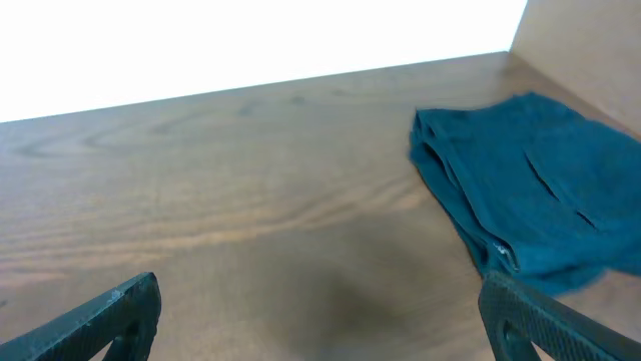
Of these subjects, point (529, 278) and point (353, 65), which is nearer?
point (529, 278)

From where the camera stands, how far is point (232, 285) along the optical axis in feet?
1.051

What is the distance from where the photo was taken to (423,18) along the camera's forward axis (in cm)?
59.0

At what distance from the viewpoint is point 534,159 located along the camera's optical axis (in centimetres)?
38.2

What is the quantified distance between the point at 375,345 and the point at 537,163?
0.282 meters

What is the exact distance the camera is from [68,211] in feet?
1.306

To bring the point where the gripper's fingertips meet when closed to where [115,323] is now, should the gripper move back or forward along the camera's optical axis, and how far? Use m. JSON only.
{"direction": "back", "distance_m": 0.020}

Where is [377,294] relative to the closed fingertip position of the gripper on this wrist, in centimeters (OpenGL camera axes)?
(5.7, -7.4, -21.3)

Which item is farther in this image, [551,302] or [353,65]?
[353,65]

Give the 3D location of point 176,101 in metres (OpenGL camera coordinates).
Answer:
(-0.248, 0.136, -0.571)

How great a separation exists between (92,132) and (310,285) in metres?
0.442

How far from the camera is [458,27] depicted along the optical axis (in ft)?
2.017

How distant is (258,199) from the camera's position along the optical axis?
400 mm

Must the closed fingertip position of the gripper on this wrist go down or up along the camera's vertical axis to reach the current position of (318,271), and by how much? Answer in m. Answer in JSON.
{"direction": "down", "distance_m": 0.058}

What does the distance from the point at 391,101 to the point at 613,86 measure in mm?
327

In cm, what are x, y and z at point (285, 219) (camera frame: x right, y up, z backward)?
(-3.7, -4.6, -37.7)

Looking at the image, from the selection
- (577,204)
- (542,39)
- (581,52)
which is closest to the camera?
(577,204)

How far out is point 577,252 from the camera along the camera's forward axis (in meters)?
0.291

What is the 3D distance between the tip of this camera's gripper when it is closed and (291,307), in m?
0.226

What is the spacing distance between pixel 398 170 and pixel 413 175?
2.1cm

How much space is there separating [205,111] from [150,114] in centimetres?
9.4

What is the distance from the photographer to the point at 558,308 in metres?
0.069

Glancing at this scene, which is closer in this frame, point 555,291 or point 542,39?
point 555,291

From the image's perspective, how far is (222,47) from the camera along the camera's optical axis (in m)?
0.547

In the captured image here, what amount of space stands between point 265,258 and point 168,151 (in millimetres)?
243

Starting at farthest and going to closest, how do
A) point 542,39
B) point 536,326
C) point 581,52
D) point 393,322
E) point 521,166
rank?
point 542,39
point 581,52
point 521,166
point 393,322
point 536,326

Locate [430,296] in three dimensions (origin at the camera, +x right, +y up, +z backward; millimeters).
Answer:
(106, -110, -304)
